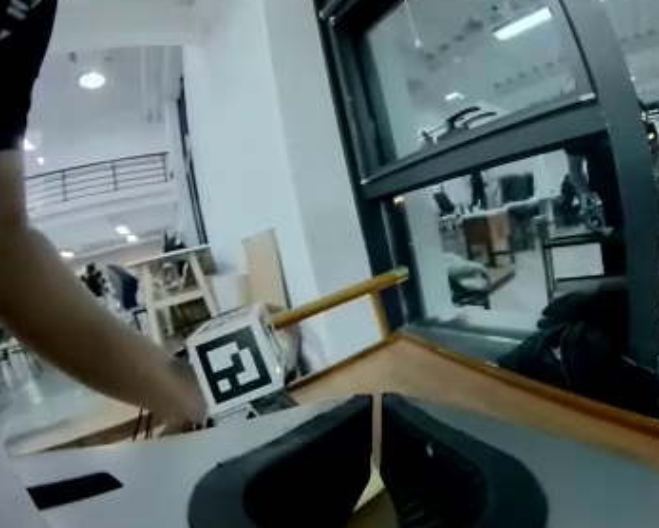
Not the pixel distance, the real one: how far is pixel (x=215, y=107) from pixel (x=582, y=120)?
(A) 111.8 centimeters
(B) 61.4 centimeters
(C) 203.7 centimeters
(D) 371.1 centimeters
C
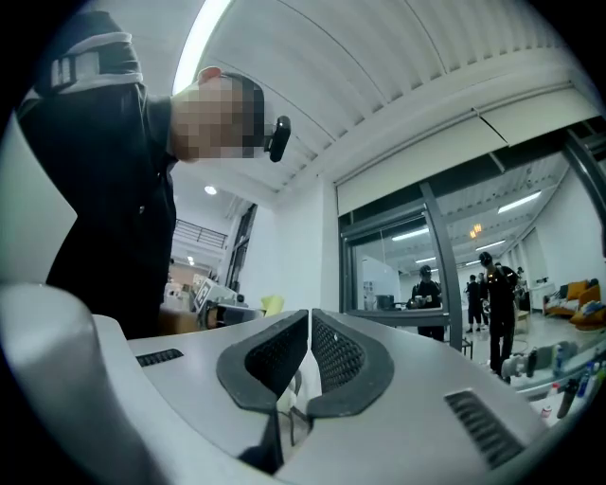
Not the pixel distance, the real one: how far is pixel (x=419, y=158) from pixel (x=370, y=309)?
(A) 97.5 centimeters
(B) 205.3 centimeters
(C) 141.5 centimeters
C
